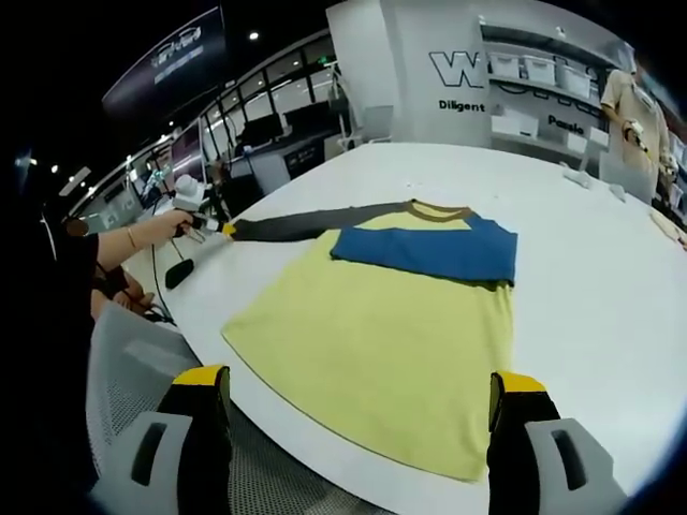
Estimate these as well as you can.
[request] Point (380, 240) or point (240, 113), farther from camera?
[reply] point (240, 113)
[request] Point (257, 424) or point (215, 150), farther from camera?
[reply] point (215, 150)
[request] Point (312, 391) or point (517, 243), farther from camera?
[reply] point (517, 243)
[request] distance camera point (476, 264)
I need it in millimeters.
[reply] 295 millimetres
